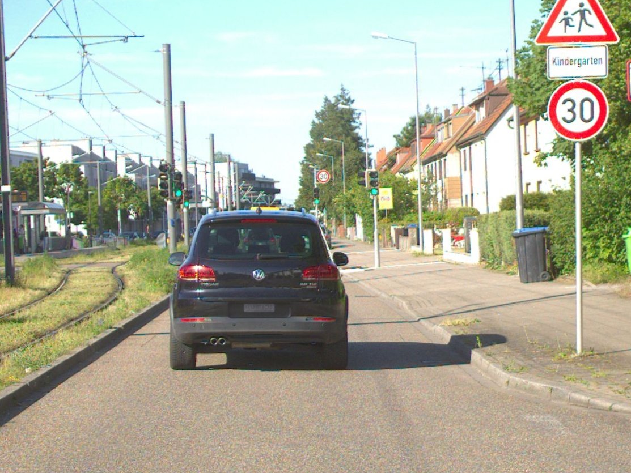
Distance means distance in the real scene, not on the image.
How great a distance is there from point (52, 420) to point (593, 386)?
4.59 metres

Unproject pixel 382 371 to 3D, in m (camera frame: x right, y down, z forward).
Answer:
(0.68, 1.37, 19.66)

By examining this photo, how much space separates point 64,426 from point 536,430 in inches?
140

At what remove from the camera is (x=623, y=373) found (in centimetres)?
1728

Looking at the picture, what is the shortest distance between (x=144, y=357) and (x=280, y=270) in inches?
149

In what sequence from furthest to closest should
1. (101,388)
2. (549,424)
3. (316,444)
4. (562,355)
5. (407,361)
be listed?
(407,361) → (562,355) → (101,388) → (549,424) → (316,444)

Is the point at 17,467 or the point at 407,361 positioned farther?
the point at 407,361

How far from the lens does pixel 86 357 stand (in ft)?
68.1

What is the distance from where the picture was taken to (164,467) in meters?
12.3

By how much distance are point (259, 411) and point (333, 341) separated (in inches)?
143

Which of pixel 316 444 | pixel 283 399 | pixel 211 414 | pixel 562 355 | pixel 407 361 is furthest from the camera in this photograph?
pixel 407 361

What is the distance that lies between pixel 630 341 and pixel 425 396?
184 inches

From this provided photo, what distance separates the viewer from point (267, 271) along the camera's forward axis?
19.0 metres

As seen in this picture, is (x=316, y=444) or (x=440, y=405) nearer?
(x=316, y=444)

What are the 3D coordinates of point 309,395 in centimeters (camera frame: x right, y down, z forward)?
(-5, 141, 1723)

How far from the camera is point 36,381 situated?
1742cm

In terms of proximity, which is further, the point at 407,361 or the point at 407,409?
the point at 407,361

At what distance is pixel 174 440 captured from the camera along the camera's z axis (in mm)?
13738

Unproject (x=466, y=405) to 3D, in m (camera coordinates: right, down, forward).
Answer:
(1.25, 1.39, 16.06)

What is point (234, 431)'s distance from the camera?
1416cm

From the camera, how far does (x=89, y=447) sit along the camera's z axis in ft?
43.7

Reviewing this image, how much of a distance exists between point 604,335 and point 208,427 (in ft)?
27.3

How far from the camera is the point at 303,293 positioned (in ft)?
62.3
